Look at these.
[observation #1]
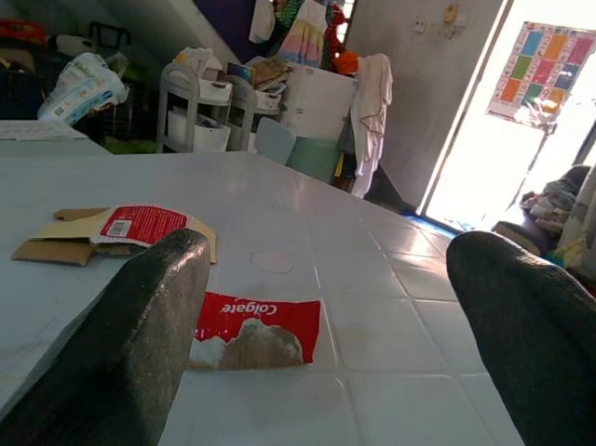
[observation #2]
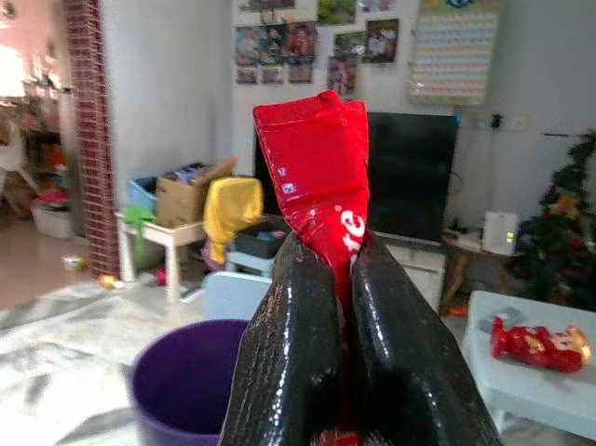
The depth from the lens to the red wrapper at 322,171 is 0.09 m.
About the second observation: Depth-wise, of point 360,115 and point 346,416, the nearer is point 346,416.
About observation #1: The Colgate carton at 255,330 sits 0.27 m from the camera.
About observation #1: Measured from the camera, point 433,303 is 0.43 m away.
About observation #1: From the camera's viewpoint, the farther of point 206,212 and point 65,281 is point 206,212.
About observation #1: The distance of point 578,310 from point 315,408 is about 0.22 m.
